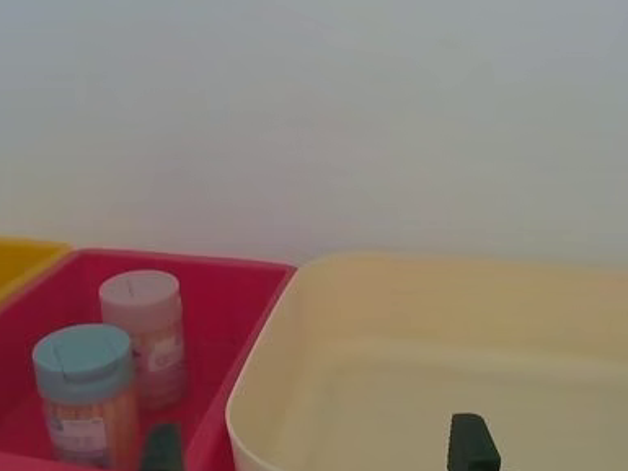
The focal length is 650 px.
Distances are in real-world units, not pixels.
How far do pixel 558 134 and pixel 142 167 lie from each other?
0.325 meters

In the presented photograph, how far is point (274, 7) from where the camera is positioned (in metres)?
0.481

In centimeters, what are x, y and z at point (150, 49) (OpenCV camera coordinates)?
(-12.6, -14.2, 50.3)

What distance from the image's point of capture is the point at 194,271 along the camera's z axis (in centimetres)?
46.9

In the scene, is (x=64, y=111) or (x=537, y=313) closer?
(x=537, y=313)

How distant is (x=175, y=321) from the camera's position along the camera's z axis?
39.7cm

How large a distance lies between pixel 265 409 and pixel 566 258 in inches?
11.14

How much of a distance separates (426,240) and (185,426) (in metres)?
0.243

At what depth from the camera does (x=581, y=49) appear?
18.27 inches

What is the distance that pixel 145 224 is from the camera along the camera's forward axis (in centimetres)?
55.4

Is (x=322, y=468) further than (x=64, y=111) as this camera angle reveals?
No

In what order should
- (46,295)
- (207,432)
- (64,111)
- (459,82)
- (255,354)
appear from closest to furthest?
(207,432) < (255,354) < (46,295) < (459,82) < (64,111)

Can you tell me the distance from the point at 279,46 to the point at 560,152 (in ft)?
0.726

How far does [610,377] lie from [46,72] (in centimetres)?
49.1

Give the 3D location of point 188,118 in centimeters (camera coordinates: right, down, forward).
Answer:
(-10.0, -9.2, 51.7)

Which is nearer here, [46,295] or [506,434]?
[506,434]

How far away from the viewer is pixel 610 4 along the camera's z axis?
17.83 inches

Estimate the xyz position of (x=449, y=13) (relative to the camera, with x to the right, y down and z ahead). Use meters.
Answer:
(0.094, -0.154, 0.467)

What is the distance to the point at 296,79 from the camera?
0.495 m

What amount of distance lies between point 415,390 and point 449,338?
0.060 meters

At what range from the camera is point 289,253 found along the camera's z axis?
1.782 ft

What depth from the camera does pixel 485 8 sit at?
46.3 centimetres

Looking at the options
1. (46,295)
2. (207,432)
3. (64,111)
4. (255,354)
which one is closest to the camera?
(207,432)
